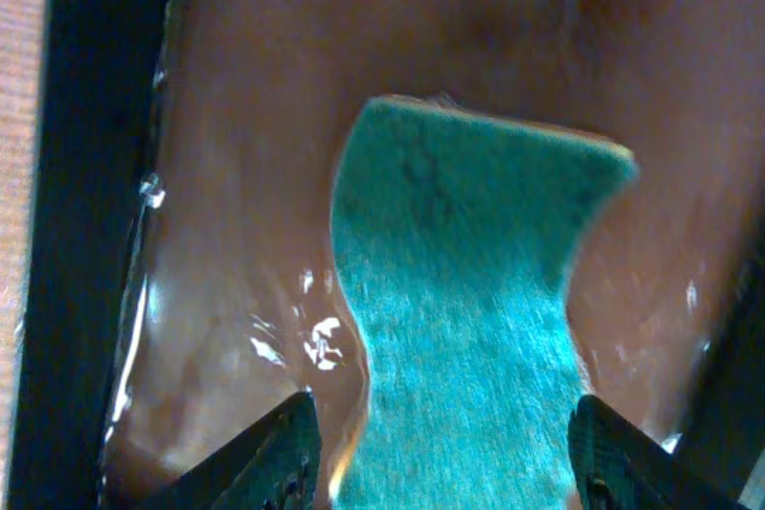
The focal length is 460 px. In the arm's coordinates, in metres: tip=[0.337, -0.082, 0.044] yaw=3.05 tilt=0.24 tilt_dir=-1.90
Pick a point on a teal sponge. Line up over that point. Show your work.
Teal sponge: at (462, 284)
Going straight down, the gripper lands at: (434, 332)
Offset right in the image ≈ 0.009 m
Offset up in the image ≈ 0.016 m
Image right, in the arm's axes = (cos(yaw), sin(yaw)) = (cos(3.05), sin(3.05)) = (-0.996, 0.091)
Image up, in the arm's axes = (-sin(yaw), cos(yaw)) = (-0.091, -0.996)
Move = offset right × image right + offset up × image up = 0.009 × (-0.996, 0.091) + 0.016 × (-0.091, -0.996) = (-0.010, -0.015) m
Goal = tip + move = (0.337, -0.082) + (-0.010, -0.015) = (0.327, -0.097) m
Length of the move = √((-0.010)² + (-0.015)²) = 0.018 m
Lined up before moving (within 0.02 m)? 0.018 < 0.02, so yes
